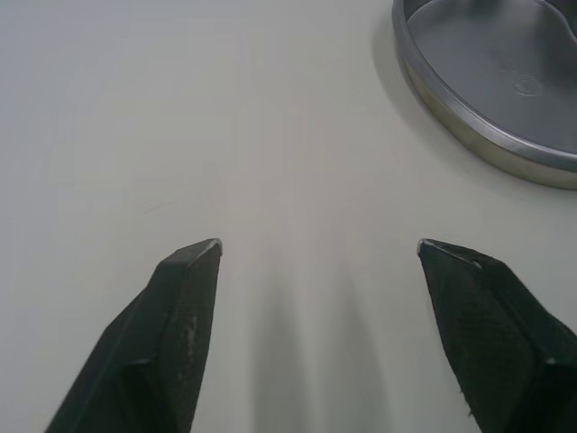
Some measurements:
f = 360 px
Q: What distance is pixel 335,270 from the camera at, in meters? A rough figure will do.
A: 0.14 meters.
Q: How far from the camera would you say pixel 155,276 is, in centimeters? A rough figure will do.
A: 7 centimeters.
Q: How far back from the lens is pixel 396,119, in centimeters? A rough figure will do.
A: 18 centimeters.
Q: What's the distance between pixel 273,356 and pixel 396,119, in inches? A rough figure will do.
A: 5 inches.
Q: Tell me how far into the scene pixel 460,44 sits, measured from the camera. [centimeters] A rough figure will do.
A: 20 centimeters.
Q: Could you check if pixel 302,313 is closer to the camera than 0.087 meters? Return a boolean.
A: False
